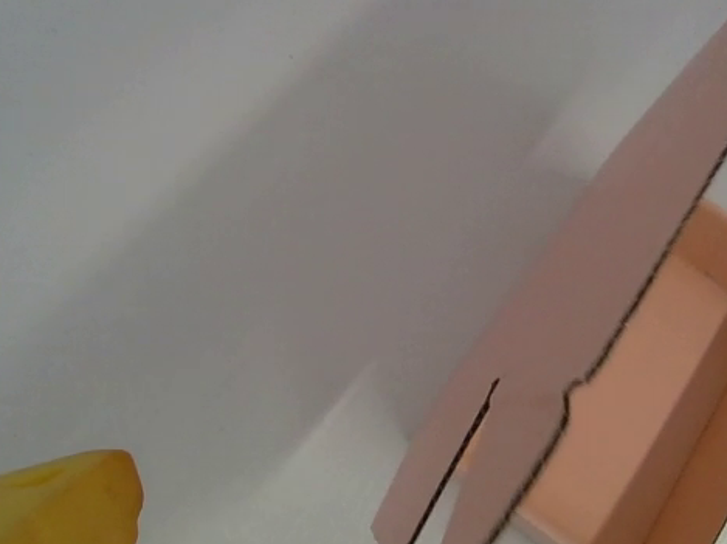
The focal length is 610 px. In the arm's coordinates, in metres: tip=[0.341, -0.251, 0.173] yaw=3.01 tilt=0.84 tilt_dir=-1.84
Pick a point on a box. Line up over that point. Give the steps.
Box: at (671, 397)
Where the gripper would land: (373, 488)
Gap right in the picture ≈ 0.124 m
Gap up in the picture ≈ 0.036 m
Picture right, in the arm's axes = (cos(yaw), sin(yaw)) = (cos(3.01), sin(3.01)) = (-0.991, 0.131)
Picture up, in the arm's axes = (-sin(yaw), cos(yaw)) = (-0.131, -0.991)
Move = gap right × picture right + gap up × picture up = 0.124 × (-0.991, 0.131) + 0.036 × (-0.131, -0.991) = (-0.128, -0.019) m
New position = tip + move = (0.341, -0.251) + (-0.128, -0.019) = (0.213, -0.270) m
Distance to move = √((-0.128)² + (-0.019)²) = 0.129 m
Already lined up (within 0.02 m)? 0.129 ≥ 0.02, so no
